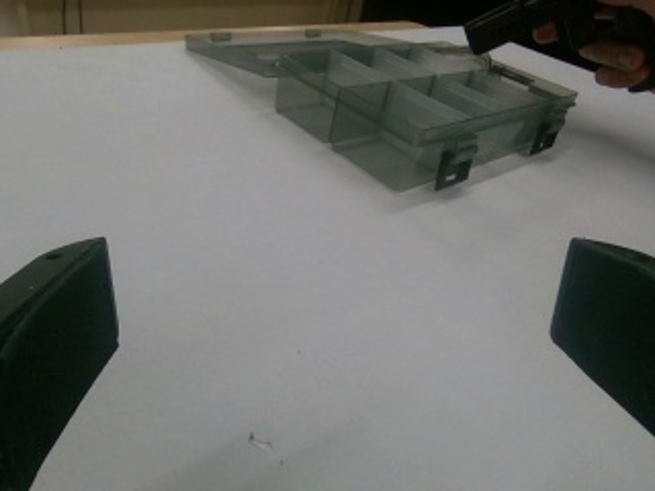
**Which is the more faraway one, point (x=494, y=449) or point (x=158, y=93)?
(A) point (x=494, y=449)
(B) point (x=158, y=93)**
B

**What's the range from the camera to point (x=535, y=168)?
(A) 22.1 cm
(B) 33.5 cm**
B

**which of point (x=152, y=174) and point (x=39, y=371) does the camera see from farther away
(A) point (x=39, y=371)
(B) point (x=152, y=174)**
B

